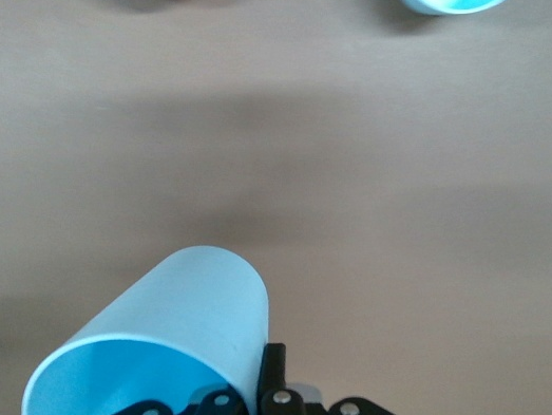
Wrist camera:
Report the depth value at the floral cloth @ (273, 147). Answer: I can't see the floral cloth here.
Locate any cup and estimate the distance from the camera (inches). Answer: (160, 339), 4.7 inches
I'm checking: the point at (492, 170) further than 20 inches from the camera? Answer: no
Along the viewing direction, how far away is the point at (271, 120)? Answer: Close to 13.5 inches.
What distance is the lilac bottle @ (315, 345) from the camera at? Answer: I don't see a lilac bottle.
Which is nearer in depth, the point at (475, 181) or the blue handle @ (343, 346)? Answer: The camera can't see the blue handle from here.
